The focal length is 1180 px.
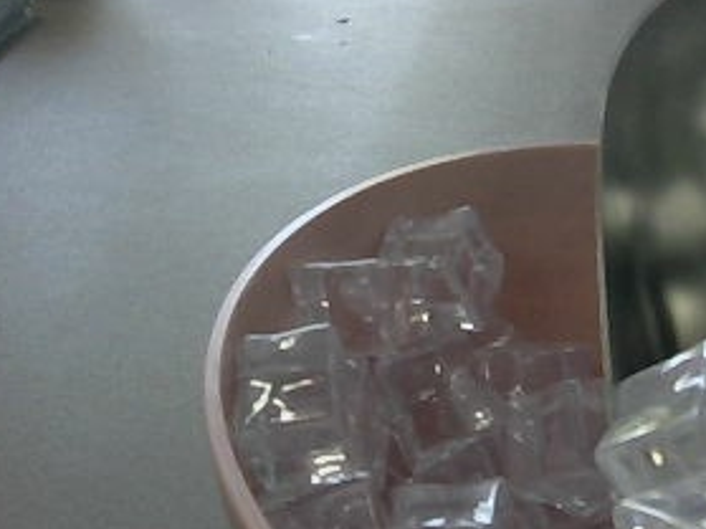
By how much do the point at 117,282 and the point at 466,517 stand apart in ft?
0.69

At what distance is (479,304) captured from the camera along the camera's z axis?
0.885ft

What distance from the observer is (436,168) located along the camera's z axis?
0.28m

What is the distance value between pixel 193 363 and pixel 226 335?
15.6cm

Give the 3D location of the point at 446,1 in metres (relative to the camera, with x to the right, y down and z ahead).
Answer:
(0.052, -0.146, 0.659)

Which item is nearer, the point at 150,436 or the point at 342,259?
the point at 342,259

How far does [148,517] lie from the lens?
30.8cm

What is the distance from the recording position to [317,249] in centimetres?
25.5

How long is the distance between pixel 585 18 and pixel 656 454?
0.49 metres

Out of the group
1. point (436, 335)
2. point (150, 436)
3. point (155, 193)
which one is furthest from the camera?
point (155, 193)

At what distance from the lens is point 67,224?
43.4 cm

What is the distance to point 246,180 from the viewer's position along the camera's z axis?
0.47 metres

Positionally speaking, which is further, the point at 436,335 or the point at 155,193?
the point at 155,193

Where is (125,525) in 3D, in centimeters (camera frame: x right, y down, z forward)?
(-5.9, 6.8, 30.5)

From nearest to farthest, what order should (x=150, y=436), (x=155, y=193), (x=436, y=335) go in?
(x=436, y=335)
(x=150, y=436)
(x=155, y=193)

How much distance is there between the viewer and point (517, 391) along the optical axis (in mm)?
269

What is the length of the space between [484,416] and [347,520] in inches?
2.21

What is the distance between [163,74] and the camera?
0.55 m

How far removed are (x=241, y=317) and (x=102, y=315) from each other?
172 mm

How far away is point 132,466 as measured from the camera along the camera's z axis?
12.76 inches

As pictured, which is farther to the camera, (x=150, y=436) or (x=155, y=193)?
(x=155, y=193)

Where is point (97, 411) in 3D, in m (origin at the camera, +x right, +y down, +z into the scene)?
(-0.074, 0.043, 0.343)

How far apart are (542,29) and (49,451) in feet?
1.30
